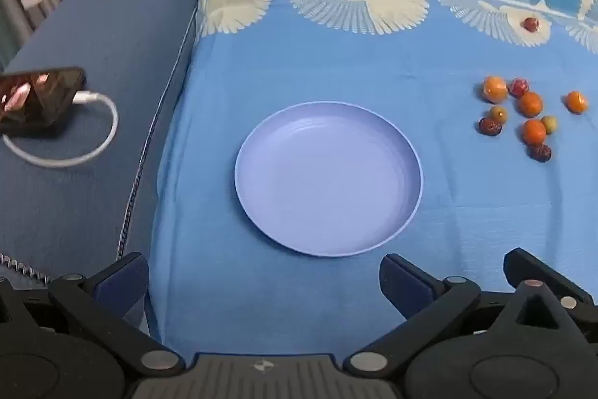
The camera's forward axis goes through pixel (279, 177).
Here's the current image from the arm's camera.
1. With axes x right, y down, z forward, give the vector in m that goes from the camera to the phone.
(-0.230, -0.059, 0.257)
